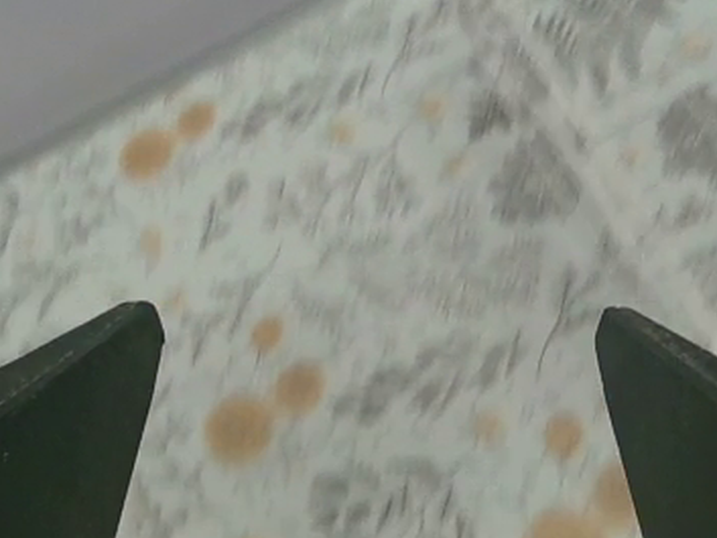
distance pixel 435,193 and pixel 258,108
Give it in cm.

14.1 centimetres

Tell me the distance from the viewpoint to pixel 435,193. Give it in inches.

18.2 inches

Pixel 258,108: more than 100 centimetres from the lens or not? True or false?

false

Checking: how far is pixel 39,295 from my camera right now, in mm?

521 millimetres

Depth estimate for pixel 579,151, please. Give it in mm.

444 millimetres

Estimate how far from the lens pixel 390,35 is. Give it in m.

0.512 metres

